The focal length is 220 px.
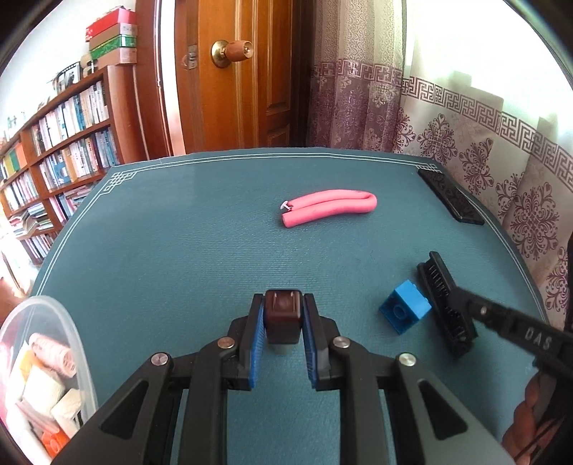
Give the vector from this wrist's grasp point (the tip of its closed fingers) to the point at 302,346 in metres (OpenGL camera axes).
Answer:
(0.015, -0.039, -0.017)

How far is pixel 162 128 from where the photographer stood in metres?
0.887

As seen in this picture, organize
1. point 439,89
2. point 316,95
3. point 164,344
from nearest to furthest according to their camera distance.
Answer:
point 164,344 < point 439,89 < point 316,95

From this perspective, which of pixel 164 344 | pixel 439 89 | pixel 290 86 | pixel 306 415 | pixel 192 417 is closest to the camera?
pixel 192 417

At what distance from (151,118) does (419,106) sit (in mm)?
1134

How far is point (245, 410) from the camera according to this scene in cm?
11.2

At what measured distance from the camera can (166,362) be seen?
0.064 metres

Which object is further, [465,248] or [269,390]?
[465,248]

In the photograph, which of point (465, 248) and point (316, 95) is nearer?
point (465, 248)

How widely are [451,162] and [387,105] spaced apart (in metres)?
0.201

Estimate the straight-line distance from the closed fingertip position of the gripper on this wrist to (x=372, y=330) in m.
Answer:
0.083

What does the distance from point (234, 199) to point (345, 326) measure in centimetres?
20.2

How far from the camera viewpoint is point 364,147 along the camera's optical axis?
0.492m

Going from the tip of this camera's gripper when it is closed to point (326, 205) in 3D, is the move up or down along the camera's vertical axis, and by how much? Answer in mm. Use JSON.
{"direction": "up", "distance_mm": 76}

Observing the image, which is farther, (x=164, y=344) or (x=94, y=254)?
(x=94, y=254)

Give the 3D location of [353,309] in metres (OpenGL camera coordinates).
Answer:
(0.058, -0.054, -0.168)

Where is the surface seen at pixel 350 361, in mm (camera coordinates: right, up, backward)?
(23, -40, -65)

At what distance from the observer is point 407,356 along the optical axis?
6.4 cm

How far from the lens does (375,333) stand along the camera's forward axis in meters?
0.153

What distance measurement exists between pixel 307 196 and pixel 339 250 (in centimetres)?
6.8

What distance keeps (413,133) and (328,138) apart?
0.261m

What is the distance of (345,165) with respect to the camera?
36.2cm

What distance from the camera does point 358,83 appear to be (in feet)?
1.314

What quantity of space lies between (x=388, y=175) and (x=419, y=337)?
0.294 metres

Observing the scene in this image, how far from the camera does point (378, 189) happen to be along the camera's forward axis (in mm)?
306

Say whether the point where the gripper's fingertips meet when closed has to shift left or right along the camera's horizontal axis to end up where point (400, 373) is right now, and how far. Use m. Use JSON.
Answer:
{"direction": "right", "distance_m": 0.040}

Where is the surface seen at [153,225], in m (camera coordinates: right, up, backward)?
(-0.159, 0.023, -0.238)
